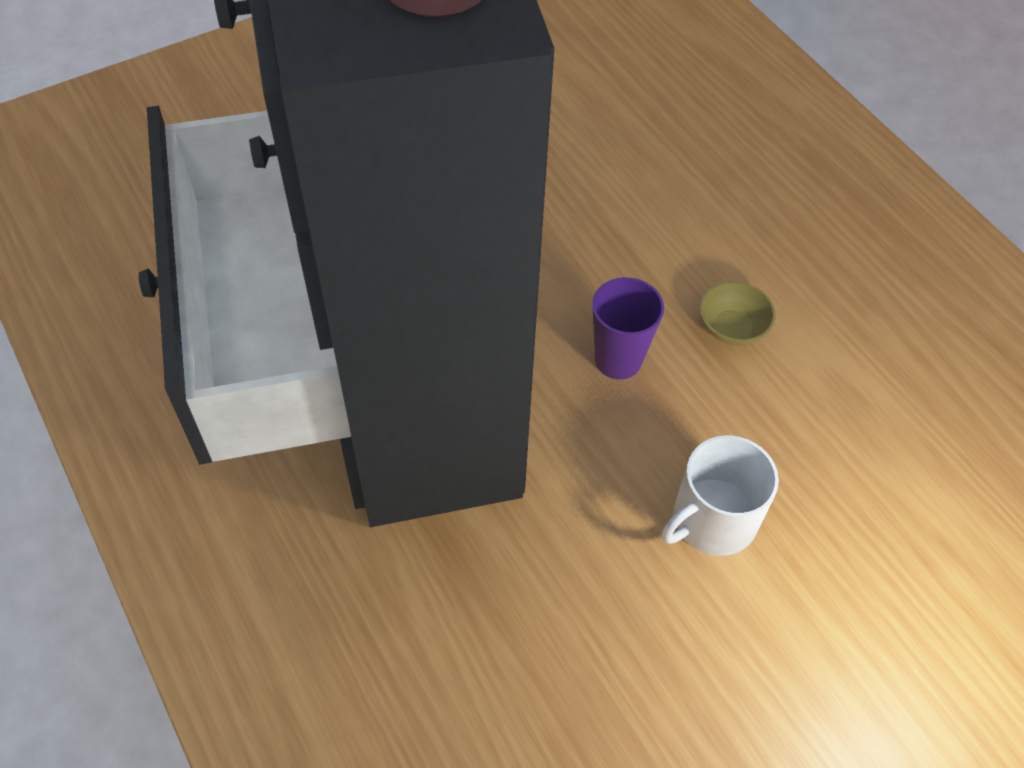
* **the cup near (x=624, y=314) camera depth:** 124 centimetres.
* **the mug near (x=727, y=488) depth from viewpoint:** 117 centimetres.
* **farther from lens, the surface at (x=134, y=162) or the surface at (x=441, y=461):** The surface at (x=134, y=162).
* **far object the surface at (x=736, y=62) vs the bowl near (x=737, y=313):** The surface at (x=736, y=62).
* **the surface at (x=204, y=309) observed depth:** 108 centimetres.
